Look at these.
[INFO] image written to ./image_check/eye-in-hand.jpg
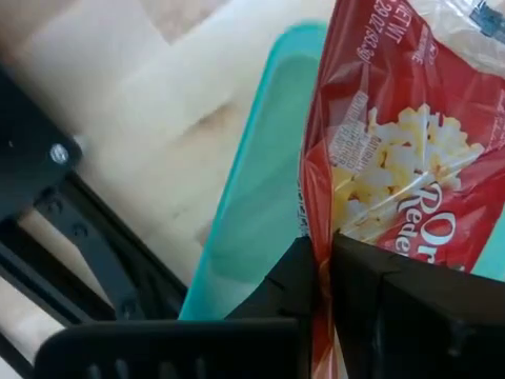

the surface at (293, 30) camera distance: 19.2cm.
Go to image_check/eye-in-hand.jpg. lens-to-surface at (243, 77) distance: 19.8cm.
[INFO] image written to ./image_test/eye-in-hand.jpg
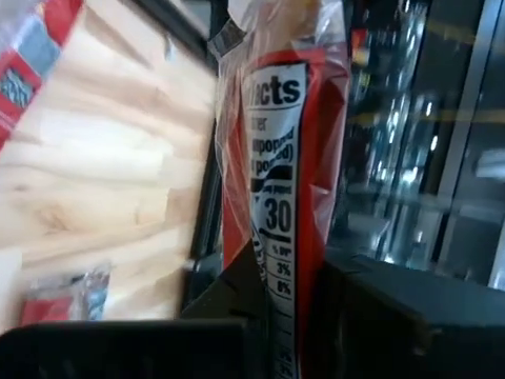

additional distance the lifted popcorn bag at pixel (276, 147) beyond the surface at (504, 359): 3.2cm.
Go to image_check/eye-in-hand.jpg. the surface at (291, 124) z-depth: 21.3cm.
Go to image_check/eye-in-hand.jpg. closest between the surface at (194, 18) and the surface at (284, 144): The surface at (194, 18).
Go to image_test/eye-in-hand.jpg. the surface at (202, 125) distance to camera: 54.5cm.
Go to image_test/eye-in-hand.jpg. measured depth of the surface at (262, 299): 6.5cm.
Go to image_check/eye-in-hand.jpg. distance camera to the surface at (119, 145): 20.5cm.
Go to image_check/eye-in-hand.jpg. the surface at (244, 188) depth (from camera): 22.7cm.
